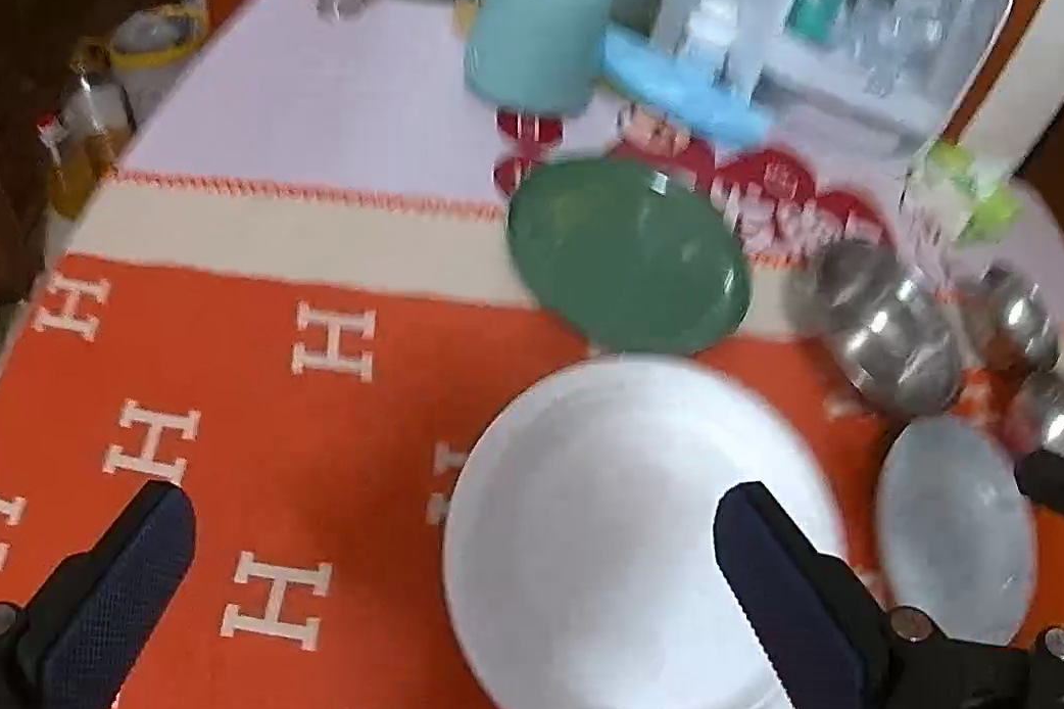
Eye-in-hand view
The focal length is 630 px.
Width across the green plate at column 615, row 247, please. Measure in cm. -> 17.3 centimetres wide.
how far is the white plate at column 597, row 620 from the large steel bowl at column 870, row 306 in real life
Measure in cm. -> Estimated: 31.9 centimetres.
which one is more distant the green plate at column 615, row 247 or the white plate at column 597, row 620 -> My answer is the green plate.
